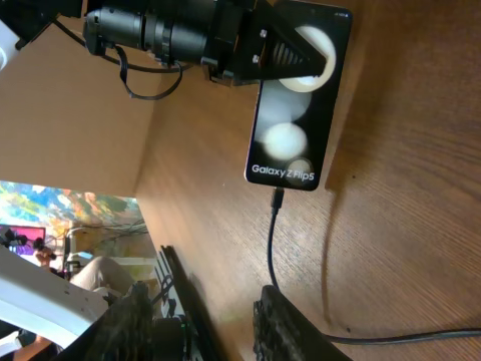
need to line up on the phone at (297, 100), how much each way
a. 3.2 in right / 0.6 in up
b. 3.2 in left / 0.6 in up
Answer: a
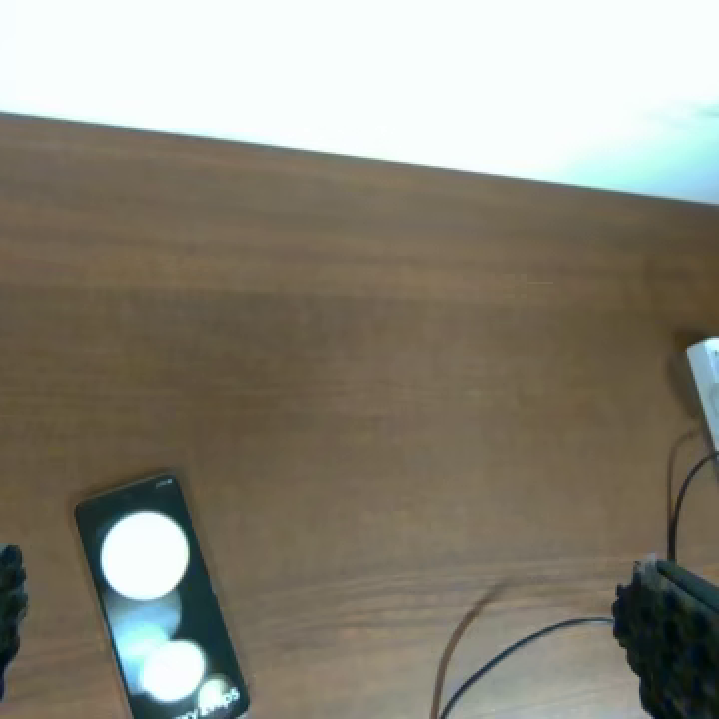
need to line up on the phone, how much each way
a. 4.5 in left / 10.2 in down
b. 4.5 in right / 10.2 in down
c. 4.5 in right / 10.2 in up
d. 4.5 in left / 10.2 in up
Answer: a
